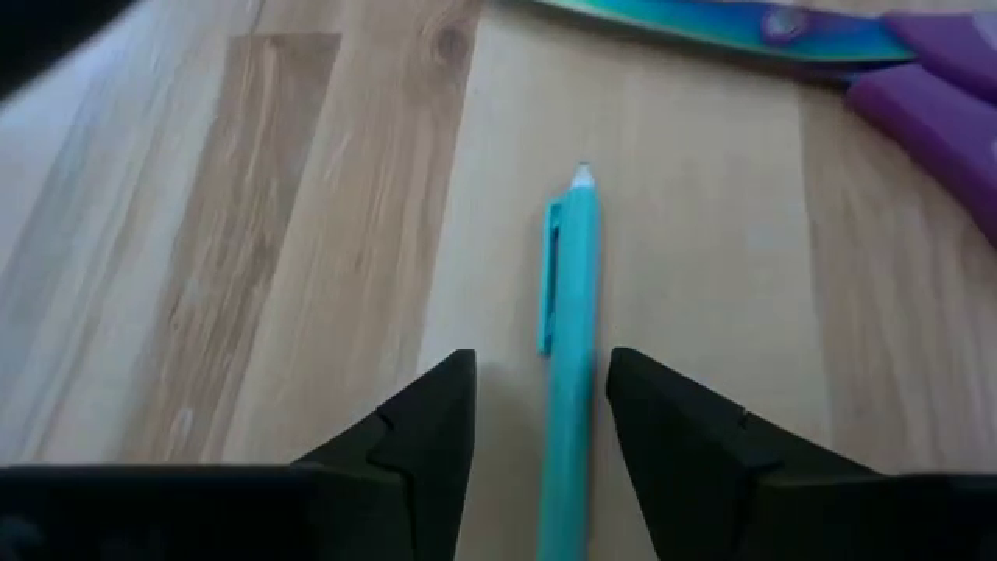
Question: Using clock directions with 12 straight ahead, is the scissors at (912,61) nearer 3 o'clock or 9 o'clock for someone in front of the camera facing it?
A) 3 o'clock B) 9 o'clock
Answer: B

Question: If a horizontal line swept up the image from its bottom edge, which would it touch first, the scissors at (912,61) or the teal pen at (572,231)?
A) the scissors B) the teal pen
Answer: B

Question: Where would you grab the scissors at (912,61), its left or right side, to pull it in toward the middle of the image?
A) left B) right
Answer: A

Question: In a y-up frame laid over the photo, is the y component of the offset vector from the teal pen at (572,231) toward the scissors at (912,61) positive or negative?
A) negative B) positive
Answer: B

